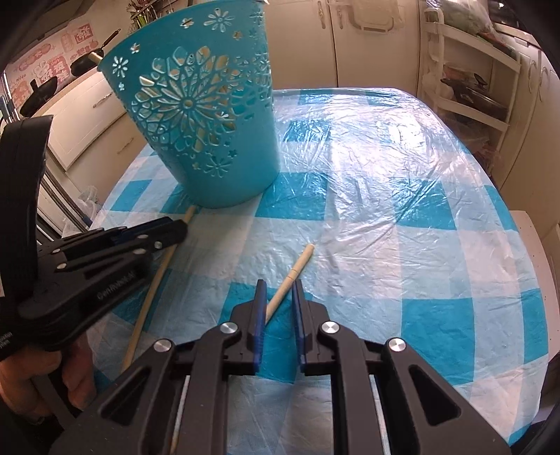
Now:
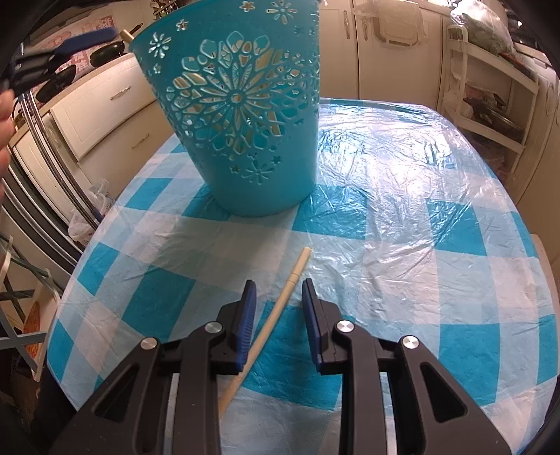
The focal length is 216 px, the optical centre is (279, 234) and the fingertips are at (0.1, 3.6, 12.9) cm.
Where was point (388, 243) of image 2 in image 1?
[347, 222]
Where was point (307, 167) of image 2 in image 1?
[266, 157]
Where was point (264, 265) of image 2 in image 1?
[230, 250]
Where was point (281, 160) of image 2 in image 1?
[237, 153]
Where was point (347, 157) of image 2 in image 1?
[311, 144]
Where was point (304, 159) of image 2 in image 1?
[261, 150]
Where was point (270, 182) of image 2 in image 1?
[230, 175]
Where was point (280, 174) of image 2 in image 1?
[238, 166]
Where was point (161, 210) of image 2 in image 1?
[142, 210]
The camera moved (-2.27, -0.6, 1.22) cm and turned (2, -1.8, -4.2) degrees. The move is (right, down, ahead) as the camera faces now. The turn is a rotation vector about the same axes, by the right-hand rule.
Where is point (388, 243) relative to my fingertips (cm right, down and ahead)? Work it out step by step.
Same point in image 1: (347, 222)
Lens distortion: too large to triangulate
Depth by eye ≈ 13.9 cm
Right of the camera ≈ 7.7 cm
Down from the camera ≈ 0.6 cm
Offset = (right, down, depth) − fingertips = (7.7, 0.6, 13.9) − (0.1, 3.6, 12.9) = (7.6, -3.0, 1.0) cm
Would closing now pinch that exact spot? no
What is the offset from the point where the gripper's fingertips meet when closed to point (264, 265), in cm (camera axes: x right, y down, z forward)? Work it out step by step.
Same point in image 1: (230, 250)
Lens distortion: small
With the camera's turn undone = (230, 250) rotated by (-2, 1.8, 4.2) degrees = (236, 254)
Shift in x = 236 − 264 = -28 px
Pixels from centre = 236 − 279 = -43 px
Depth = (focal length × move right − pixels from centre × move ahead) / shift = (216 × (-2.27) − (-43) × 1.22) / (-28) = (-490.32 − (-52.46)) / (-28) = -437.86 / (-28) = 15.6 cm
Right of the camera = (x − centre x) × depth / focal length = (264 − 279) × 15.6 / 216 = -1.1 cm
Down from the camera = (y − centre y) × depth / focal length = (265 − 234) × 15.6 / 216 = 2.2 cm
Offset = (right, down, depth) − fingertips = (-1.1, 2.2, 15.6) − (0.1, 3.6, 12.9) = (-1.2, -1.4, 2.7) cm
Would closing now pinch that exact spot? no
